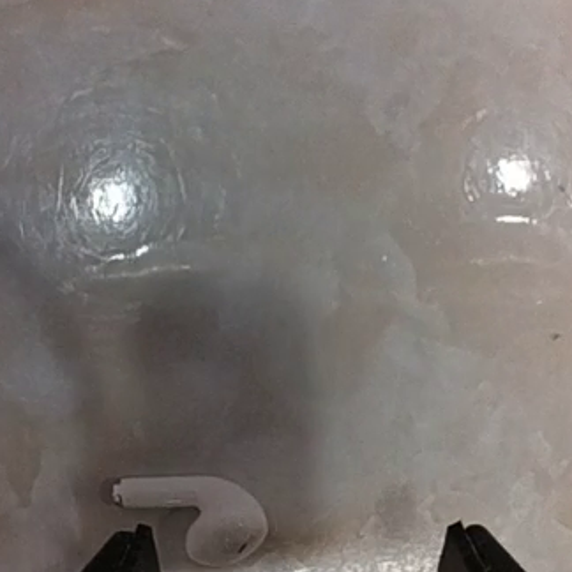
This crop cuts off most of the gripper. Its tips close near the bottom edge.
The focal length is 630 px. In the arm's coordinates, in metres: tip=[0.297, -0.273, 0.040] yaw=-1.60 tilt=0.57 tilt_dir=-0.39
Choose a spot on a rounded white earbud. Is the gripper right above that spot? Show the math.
Rounded white earbud: pixel (232, 526)
Spot straight below the gripper: (264, 499)
Error right in the image ~ -0.008 m
Error up in the image ~ -0.005 m
Image right, in the arm's axes = (cos(yaw), sin(yaw)) = (cos(-1.60), sin(-1.60)) = (-0.029, -1.000)
Image up, in the arm's axes = (-sin(yaw), cos(yaw)) = (1.000, -0.029)
Move = error right * image right + error up * image up = -0.008 * (-0.029, -1.000) + (-0.005) * (1.000, -0.029) = (-0.005, 0.008) m
Target = tip + move = (0.297, -0.273) + (-0.005, 0.008) = (0.292, -0.265) m
Distance to move = sqrt((-0.005)**2 + 0.008**2) = 0.009 m
Lined up (within 0.02 m)? 0.009 < 0.02, so yes
